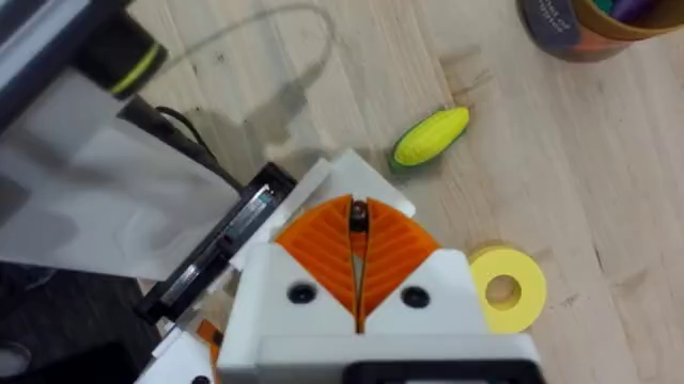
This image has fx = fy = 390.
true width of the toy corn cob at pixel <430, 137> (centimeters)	3.4
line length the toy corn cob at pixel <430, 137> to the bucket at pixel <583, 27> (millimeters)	148
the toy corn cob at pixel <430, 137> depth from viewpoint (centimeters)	35.5
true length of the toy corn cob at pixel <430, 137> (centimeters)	8.8
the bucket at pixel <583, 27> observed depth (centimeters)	31.5
